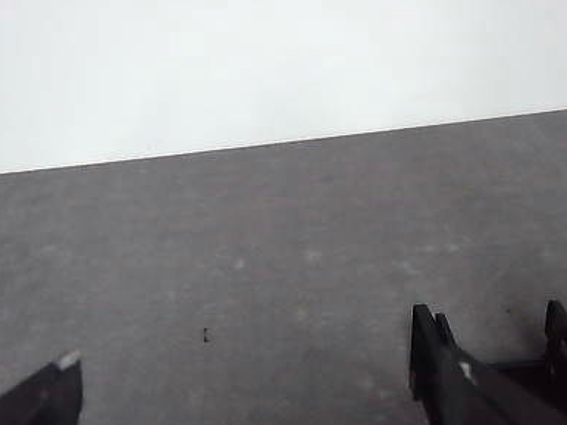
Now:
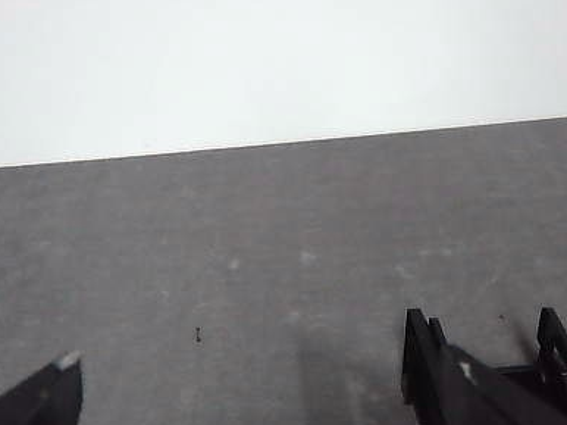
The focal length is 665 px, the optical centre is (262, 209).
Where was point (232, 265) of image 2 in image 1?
[238, 265]
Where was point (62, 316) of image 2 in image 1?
[70, 320]
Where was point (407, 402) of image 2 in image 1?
[416, 398]
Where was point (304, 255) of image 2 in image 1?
[310, 253]
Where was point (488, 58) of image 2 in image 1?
[489, 52]
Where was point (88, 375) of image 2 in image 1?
[95, 377]
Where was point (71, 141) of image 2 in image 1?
[74, 146]
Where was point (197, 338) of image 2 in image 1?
[205, 339]
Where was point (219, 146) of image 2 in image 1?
[222, 147]
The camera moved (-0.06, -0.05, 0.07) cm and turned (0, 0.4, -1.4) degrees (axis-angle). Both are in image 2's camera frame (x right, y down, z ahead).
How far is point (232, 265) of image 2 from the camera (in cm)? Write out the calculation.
Same point in image 1: (238, 265)
Lens distortion: small
Without the rotation = (238, 265) rotated by (0, -0.4, 1.4) degrees = (232, 264)
Shift in y = 264 - 265 = -1 px, too small to triangulate
Depth by eye: about 58.9 cm
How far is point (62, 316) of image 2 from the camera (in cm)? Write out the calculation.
Same point in image 1: (70, 320)
Lens distortion: small
Without the rotation = (70, 320) rotated by (0, -0.4, 1.4) degrees = (62, 315)
Shift in y = 315 - 316 = -1 px, too small to triangulate
Depth by eye: about 55.2 cm
